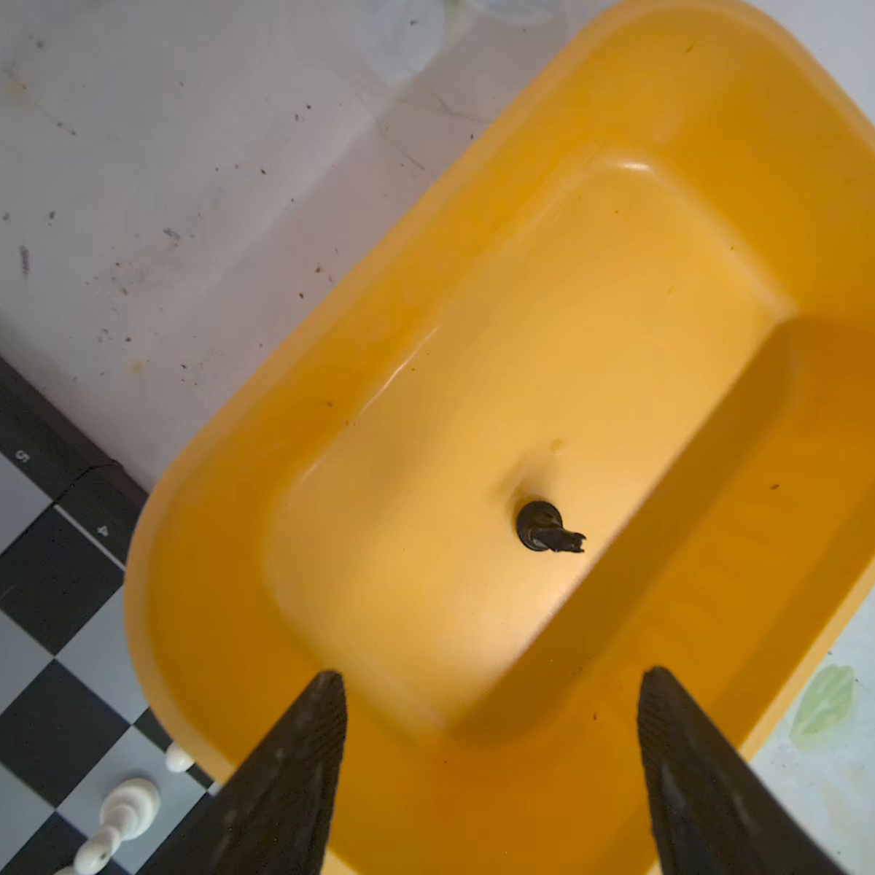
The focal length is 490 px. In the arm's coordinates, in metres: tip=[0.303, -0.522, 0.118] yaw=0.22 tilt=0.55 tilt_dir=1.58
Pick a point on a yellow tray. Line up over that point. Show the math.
Yellow tray: pixel (874, 227)
Going straight down, the gripper lands at: (458, 583)
Error right in the image: about 0.136 m
Error up in the image: about 0.116 m
Image right, in the arm's axes = (cos(yaw), sin(yaw)) = (cos(0.22), sin(0.22)) = (0.976, 0.218)
Image up, in the arm's axes = (-sin(yaw), cos(yaw)) = (-0.218, 0.976)
Move = error right * image right + error up * image up = 0.136 * (0.976, 0.218) + 0.116 * (-0.218, 0.976) = (0.107, 0.143) m
New position = tip + move = (0.303, -0.522) + (0.107, 0.143) = (0.410, -0.379) m
Distance to move = sqrt(0.107^2 + 0.143^2) = 0.179 m
Lined up before moving (within 0.02 m)? 0.179 >= 0.02, so no
